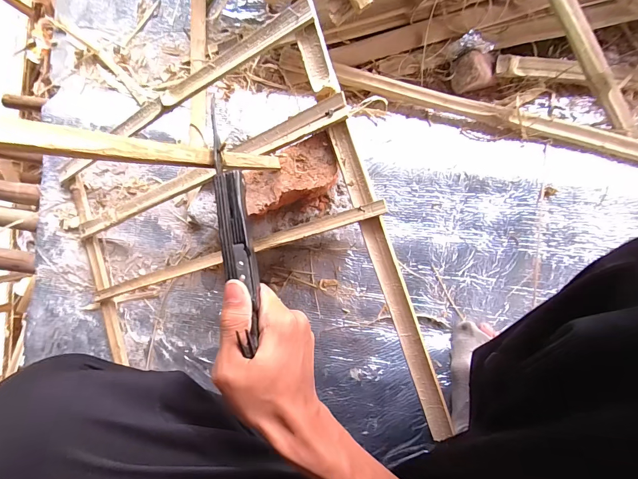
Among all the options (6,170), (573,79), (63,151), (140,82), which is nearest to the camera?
(63,151)

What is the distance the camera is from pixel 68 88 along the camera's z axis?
24.49 inches

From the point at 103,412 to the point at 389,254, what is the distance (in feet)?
0.960

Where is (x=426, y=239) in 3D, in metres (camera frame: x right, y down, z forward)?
(0.161, 0.001, 0.505)

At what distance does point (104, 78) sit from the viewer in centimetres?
60.9

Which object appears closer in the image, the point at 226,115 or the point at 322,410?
the point at 322,410

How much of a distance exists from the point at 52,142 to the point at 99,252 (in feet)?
1.543

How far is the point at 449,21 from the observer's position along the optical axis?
19.33 inches

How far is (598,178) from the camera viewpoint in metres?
0.473

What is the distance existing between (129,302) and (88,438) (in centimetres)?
41.1

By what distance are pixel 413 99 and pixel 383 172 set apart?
120 mm

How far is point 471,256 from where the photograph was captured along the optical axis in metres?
0.494

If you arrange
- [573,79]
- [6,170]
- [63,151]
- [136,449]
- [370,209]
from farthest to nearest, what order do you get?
[6,170]
[573,79]
[370,209]
[136,449]
[63,151]

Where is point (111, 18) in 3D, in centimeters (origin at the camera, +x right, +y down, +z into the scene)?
(-38.3, -40.5, 62.0)

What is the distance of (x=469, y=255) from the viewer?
0.494 metres

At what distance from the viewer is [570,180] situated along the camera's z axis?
0.473 metres

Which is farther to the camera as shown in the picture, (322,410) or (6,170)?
(6,170)

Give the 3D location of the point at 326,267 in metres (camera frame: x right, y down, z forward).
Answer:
(0.012, 0.046, 0.529)

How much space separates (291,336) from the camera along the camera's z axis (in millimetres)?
259

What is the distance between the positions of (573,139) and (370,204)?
1.050 feet

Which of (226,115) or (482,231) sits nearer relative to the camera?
(482,231)

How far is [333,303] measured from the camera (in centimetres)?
52.4

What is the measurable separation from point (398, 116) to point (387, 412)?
0.458 m
